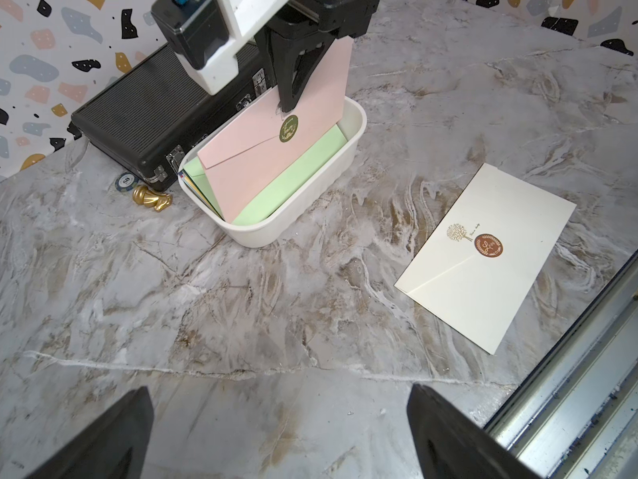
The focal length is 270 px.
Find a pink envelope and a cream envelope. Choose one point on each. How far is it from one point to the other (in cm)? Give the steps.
Pink envelope: pixel (264, 140), depth: about 29.6 cm
Cream envelope: pixel (469, 276), depth: about 30.3 cm
Gap in the image plane: about 27.1 cm
Depth gap = 30.3 - 29.6 = 0.7 cm
Total distance = sqrt(gap in the image plane^2 + depth gap^2) = sqrt(27.1^2 + 0.7^2) = 27.1 cm
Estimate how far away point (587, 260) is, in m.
0.297
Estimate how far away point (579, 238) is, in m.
0.308
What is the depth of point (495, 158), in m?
0.371
